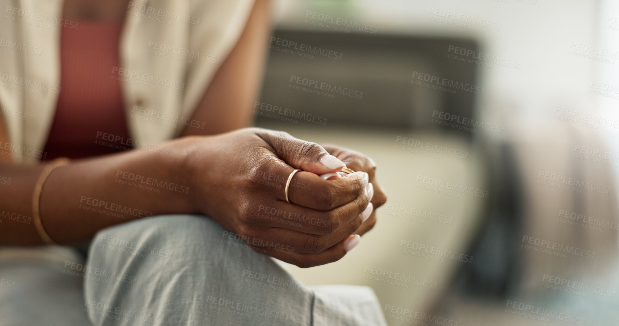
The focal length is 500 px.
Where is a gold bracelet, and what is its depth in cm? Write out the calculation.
Pixel: (38, 197)
Endpoints: (41, 239), (52, 161)
Size in pixels = √((52 - 41)² + (239 - 161)²) = 79 px
Real size ≈ 6.3 cm
Distance from the camera = focal length × real size / size in pixels = 500 × 6.3 / 79 = 39.9 cm
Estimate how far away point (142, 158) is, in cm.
37.5
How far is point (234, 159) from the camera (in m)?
0.324
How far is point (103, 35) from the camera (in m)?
0.514
